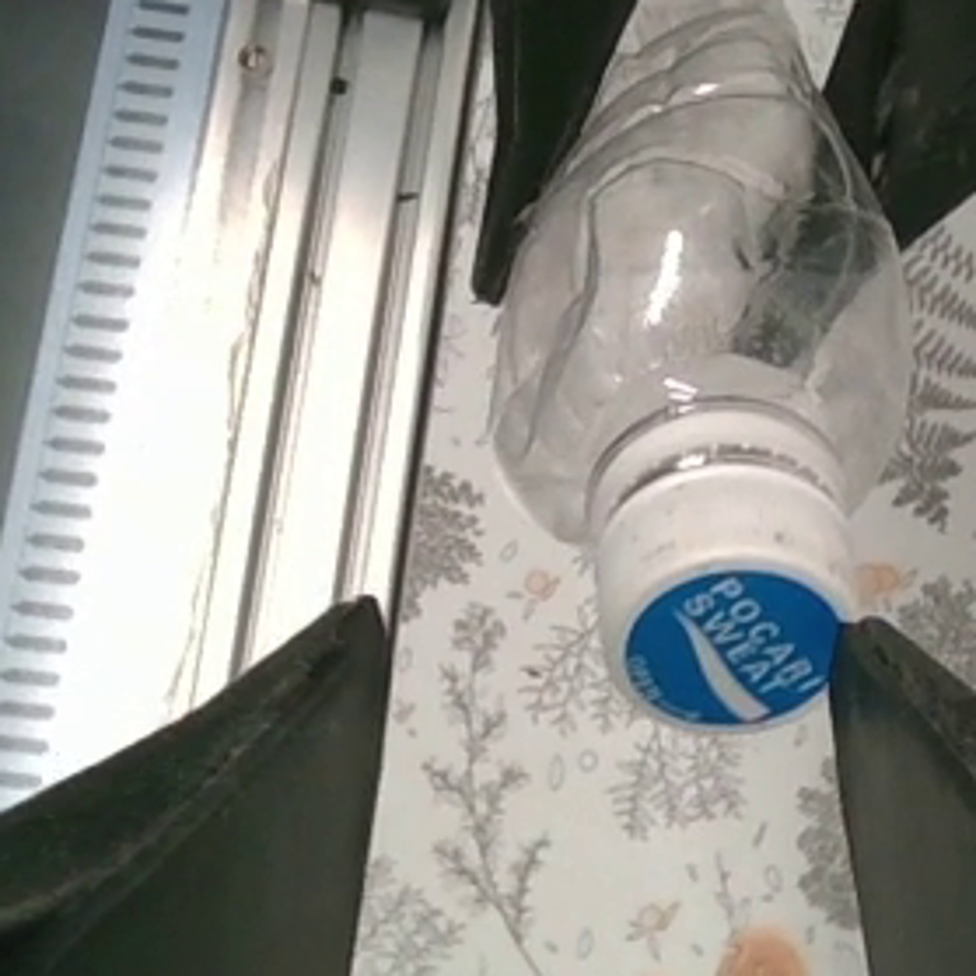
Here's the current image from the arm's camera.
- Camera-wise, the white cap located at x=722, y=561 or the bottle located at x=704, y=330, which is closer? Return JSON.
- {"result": "white cap"}
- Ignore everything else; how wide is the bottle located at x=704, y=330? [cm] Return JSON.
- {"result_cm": 5.8}
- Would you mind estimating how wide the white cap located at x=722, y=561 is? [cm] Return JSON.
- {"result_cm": 2.8}
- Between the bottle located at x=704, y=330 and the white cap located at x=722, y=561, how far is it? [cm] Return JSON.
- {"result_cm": 4.0}
